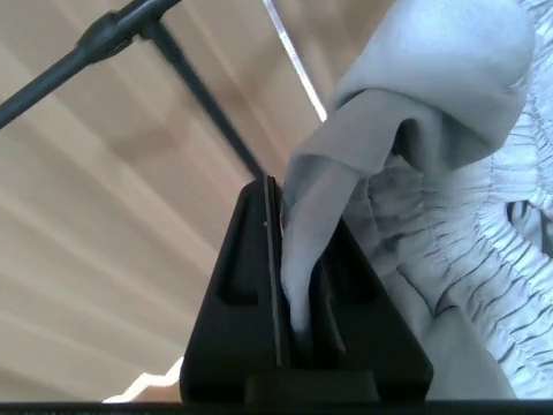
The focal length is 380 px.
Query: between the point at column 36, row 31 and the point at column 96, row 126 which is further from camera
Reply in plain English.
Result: When the point at column 36, row 31 and the point at column 96, row 126 are compared by camera distance, the farther is the point at column 96, row 126.
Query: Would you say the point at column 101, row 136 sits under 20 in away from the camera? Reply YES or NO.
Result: NO
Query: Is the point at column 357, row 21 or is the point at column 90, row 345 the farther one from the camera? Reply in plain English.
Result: In this photo, of the point at column 357, row 21 and the point at column 90, row 345, the more distant one is the point at column 90, row 345.
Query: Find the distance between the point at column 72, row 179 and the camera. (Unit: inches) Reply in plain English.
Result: Relative to the camera, the point at column 72, row 179 sits at a depth of 27.9 in.
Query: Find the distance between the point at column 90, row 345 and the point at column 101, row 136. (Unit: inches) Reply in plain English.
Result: Going straight from the point at column 90, row 345 to the point at column 101, row 136 covers 28.3 in.
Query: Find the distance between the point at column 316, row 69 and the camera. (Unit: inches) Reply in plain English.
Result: The point at column 316, row 69 has a depth from the camera of 26.5 in.
